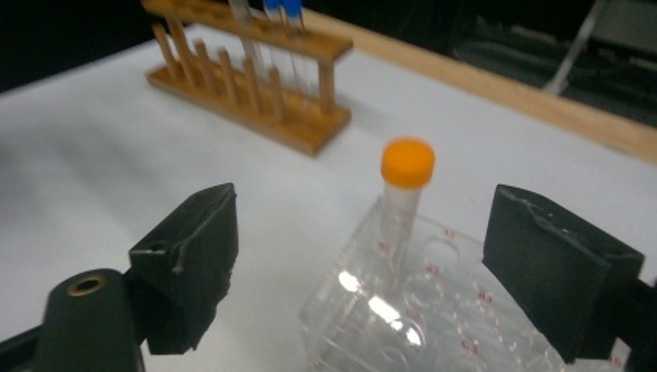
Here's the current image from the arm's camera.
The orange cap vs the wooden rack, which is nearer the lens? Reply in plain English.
The orange cap sits closer.

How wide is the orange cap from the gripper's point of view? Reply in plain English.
Around 0.020 m across.

